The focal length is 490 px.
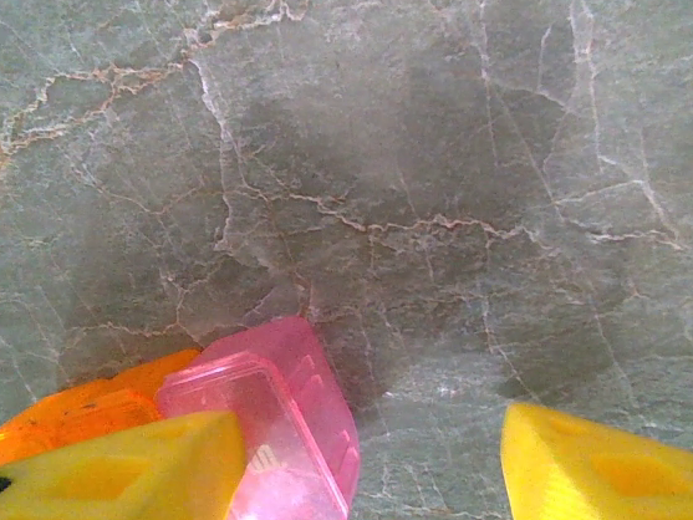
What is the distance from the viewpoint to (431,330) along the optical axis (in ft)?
0.333

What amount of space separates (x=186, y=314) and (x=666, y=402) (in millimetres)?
104

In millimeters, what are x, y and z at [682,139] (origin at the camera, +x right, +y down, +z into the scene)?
(57, -20, 79)

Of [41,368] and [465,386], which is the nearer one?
[465,386]

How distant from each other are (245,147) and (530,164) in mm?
56

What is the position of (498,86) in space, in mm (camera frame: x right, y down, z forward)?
(27, -31, 84)

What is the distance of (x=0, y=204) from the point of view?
0.120 metres

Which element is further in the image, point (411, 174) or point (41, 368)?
point (41, 368)

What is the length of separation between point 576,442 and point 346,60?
0.248ft

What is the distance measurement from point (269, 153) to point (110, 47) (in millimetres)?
40

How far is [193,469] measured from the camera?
0.075 metres

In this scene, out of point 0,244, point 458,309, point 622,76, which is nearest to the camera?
point 622,76

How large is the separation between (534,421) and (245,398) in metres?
0.051

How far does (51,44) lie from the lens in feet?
0.339

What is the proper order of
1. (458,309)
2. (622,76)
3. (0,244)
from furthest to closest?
1. (0,244)
2. (458,309)
3. (622,76)

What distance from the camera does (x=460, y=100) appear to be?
8.6 cm

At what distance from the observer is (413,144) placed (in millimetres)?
91

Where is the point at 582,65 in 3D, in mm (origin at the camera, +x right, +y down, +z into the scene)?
(40, -33, 79)

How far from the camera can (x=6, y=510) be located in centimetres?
6.0

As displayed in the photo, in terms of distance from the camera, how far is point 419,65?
0.282 feet

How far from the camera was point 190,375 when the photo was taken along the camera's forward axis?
9.3 centimetres

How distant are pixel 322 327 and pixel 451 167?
0.044 m

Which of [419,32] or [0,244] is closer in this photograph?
[419,32]
